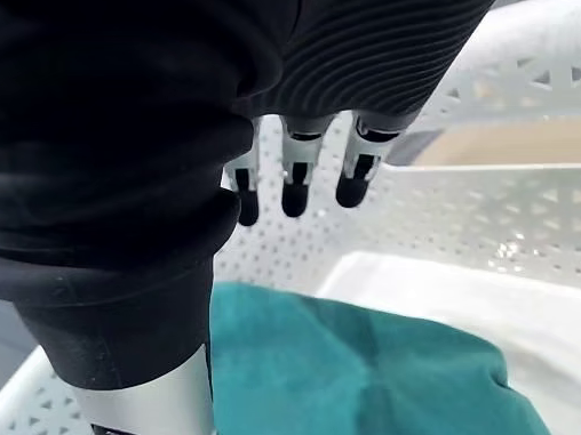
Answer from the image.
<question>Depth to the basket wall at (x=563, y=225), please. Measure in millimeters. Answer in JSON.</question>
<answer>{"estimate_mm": 214}</answer>
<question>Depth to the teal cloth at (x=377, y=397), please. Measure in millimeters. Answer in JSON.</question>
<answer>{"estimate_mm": 192}</answer>
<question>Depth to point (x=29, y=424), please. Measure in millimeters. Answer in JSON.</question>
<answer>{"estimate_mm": 180}</answer>
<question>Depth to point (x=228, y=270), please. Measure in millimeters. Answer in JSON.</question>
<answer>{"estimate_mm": 266}</answer>
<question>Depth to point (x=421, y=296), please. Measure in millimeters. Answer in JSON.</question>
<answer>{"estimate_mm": 285}</answer>
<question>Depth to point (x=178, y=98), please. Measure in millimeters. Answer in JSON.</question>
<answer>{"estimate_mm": 48}</answer>
